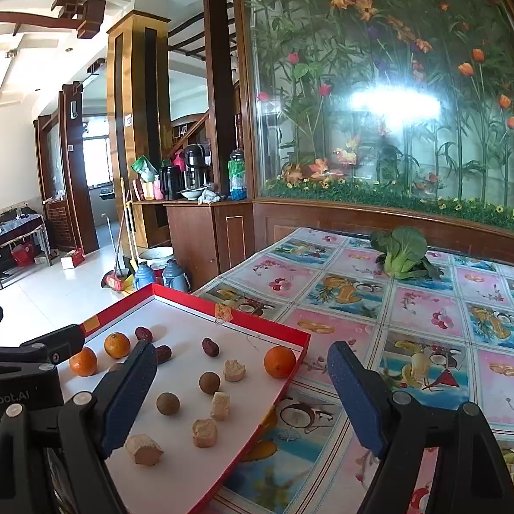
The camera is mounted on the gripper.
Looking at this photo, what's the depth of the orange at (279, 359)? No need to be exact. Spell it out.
Twenty-six centimetres.
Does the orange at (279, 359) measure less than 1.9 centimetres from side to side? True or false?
False.
